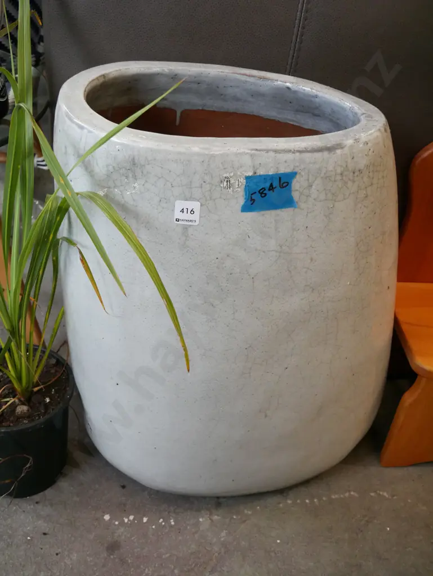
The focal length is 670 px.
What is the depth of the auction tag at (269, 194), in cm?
87.3
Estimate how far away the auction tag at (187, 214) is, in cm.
85.0
